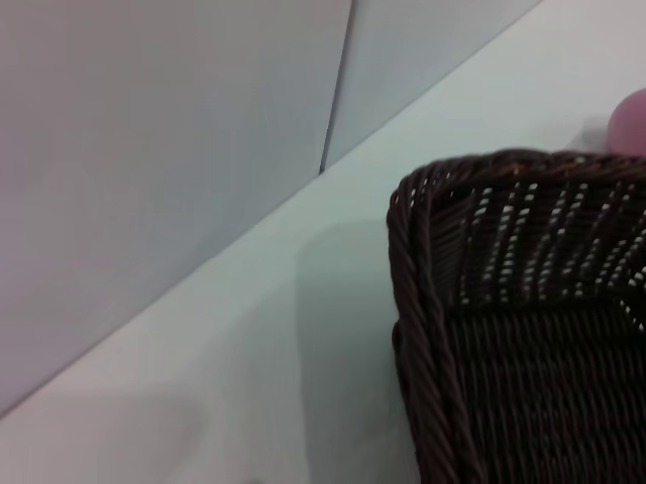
The depth of the spot at (544, 368) is 31.9 centimetres.
The 3D distance between the spot at (166, 278) and the spot at (544, 368) comes to 20.0 centimetres.
Along the camera's viewing axis, the spot at (62, 330) is 27.3 centimetres out.
